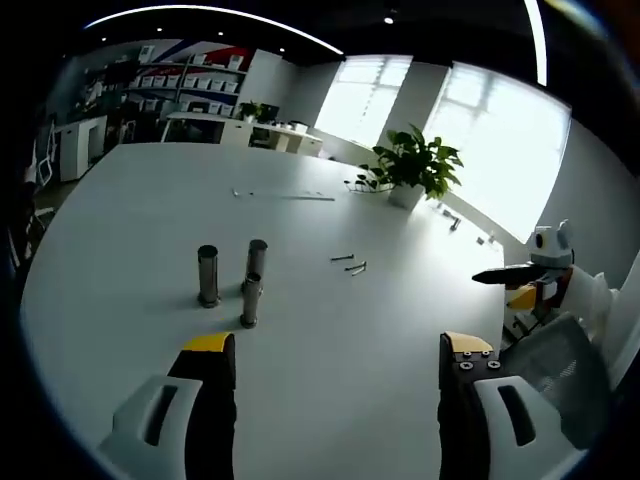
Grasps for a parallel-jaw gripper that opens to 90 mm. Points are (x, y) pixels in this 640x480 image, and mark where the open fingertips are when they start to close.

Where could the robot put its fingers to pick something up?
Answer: [[221, 308], [275, 292]]

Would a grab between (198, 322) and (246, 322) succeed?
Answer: No

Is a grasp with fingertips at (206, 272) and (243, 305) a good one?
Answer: No

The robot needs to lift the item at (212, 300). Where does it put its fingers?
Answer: [[188, 276], [228, 276]]

